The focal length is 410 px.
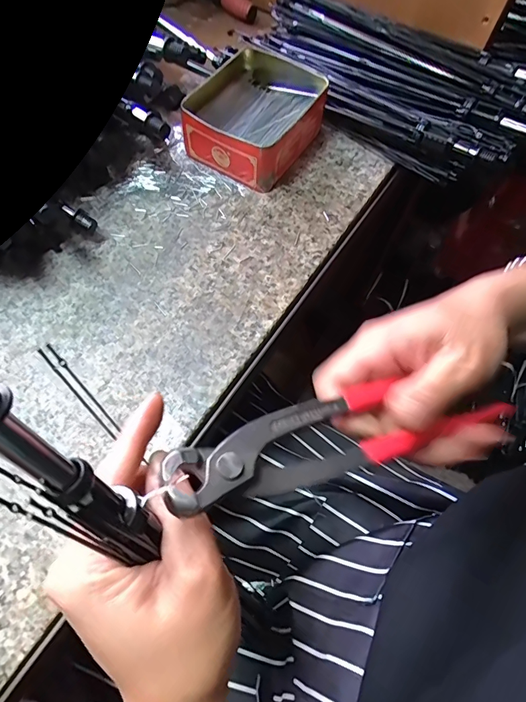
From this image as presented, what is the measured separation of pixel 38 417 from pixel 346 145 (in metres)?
0.38

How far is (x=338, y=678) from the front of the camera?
0.29 meters

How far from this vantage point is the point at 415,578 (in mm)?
275

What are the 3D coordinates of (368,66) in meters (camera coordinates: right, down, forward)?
(0.105, -0.283, 0.405)

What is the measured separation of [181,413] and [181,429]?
1.2cm

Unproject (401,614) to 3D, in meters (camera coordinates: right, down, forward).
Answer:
(0.090, 0.171, 0.265)

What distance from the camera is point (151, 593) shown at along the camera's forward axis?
152 mm

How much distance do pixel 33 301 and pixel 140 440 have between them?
209mm

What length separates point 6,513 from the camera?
0.849 ft

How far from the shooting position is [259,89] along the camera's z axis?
41.6cm

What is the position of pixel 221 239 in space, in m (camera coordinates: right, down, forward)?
(-0.037, -0.098, 0.358)

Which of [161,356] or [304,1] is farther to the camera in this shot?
[304,1]

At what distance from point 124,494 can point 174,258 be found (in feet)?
0.78

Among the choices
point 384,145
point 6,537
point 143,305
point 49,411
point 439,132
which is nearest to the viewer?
point 6,537

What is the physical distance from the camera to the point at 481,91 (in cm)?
37.8

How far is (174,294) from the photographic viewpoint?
1.091 feet

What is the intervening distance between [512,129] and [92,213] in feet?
1.26

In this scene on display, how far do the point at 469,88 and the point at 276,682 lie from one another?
0.55 meters

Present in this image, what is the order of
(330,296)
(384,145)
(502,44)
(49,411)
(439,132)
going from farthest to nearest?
(330,296), (502,44), (384,145), (439,132), (49,411)

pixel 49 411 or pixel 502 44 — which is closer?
pixel 49 411

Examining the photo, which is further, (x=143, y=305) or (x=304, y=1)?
(x=304, y=1)

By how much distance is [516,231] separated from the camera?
3.689ft

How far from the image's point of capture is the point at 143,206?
0.37m
